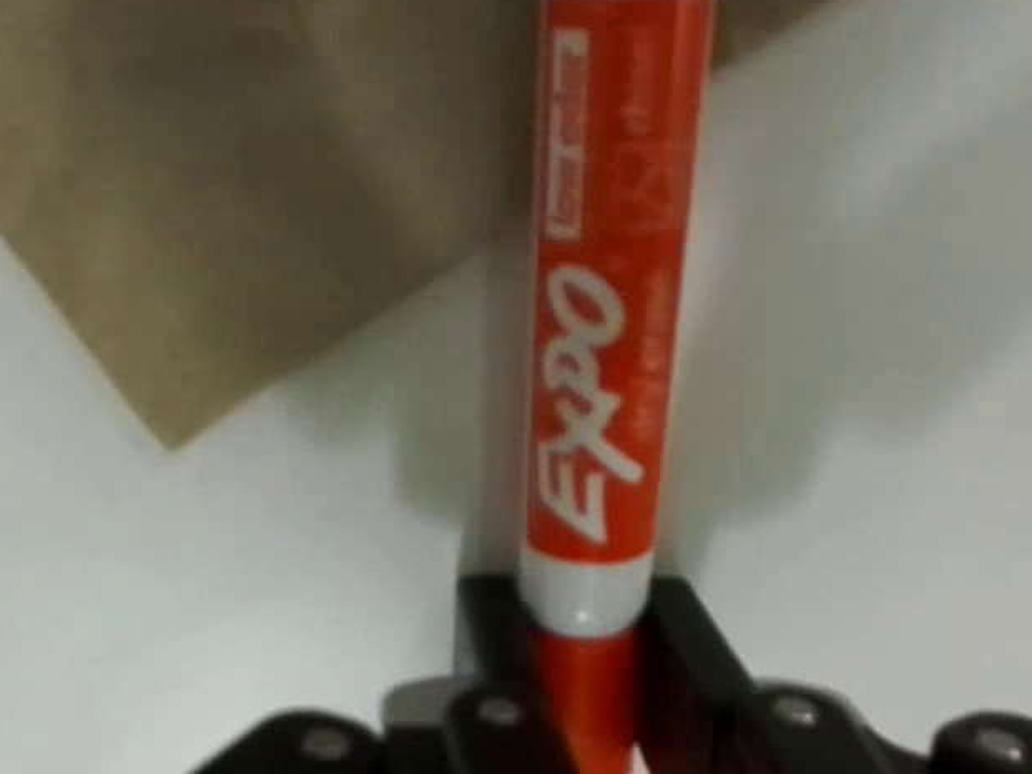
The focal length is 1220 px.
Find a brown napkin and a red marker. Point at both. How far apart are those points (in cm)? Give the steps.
Brown napkin: at (218, 100), depth ≈ 13.8 cm
Red marker: at (580, 540), depth ≈ 14.7 cm
Offset across the image ≈ 6.6 cm
Depth offset = 14.7 - 13.8 = 0.9 cm
Distance = sqrt(offset across the image^2 + depth offset^2) = sqrt(6.6^2 + 0.9^2) = 6.7 cm
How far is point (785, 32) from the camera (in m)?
0.139
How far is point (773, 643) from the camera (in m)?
0.174
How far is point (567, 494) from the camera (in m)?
0.146
